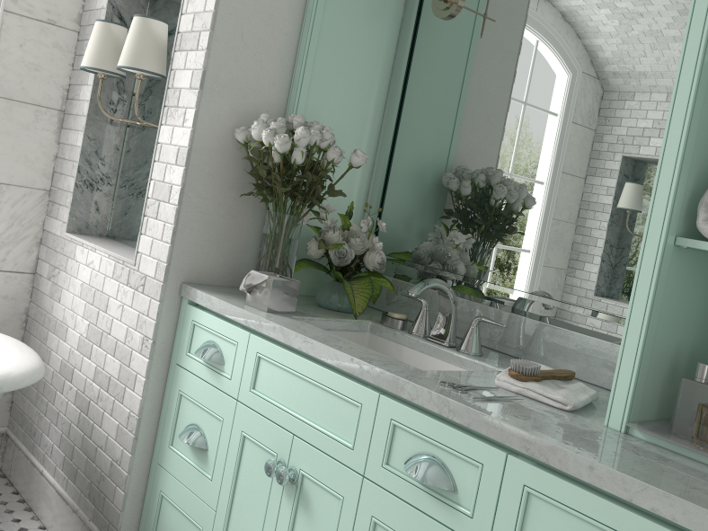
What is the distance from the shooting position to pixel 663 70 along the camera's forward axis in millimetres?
2256

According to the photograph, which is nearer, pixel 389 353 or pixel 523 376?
pixel 523 376

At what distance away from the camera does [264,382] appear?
2.36 meters

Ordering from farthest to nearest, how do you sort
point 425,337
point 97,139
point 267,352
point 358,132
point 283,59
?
1. point 97,139
2. point 358,132
3. point 283,59
4. point 425,337
5. point 267,352

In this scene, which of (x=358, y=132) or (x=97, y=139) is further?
(x=97, y=139)

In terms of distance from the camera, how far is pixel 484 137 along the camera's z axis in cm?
274

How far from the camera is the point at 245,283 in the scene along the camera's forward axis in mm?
2540

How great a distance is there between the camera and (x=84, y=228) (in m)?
3.46

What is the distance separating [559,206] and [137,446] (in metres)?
1.63

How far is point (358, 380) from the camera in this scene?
2.10 metres

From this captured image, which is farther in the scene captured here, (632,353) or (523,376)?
(523,376)

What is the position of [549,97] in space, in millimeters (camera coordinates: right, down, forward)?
(632, -543, 2549)

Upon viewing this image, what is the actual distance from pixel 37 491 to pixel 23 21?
2.00 meters

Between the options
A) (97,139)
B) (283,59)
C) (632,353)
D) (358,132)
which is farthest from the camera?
(97,139)

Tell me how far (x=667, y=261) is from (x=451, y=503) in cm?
72

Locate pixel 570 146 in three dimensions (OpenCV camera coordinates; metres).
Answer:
(0.68, -0.37, 2.47)

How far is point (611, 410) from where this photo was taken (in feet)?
5.97

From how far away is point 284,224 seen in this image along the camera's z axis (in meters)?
2.65

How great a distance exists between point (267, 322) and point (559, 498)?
106 cm

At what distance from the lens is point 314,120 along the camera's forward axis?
2679mm

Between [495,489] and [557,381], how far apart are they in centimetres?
49

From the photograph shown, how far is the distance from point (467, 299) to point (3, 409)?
7.45 ft

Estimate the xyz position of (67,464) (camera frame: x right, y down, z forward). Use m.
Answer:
(-1.12, 0.77, 3.16)
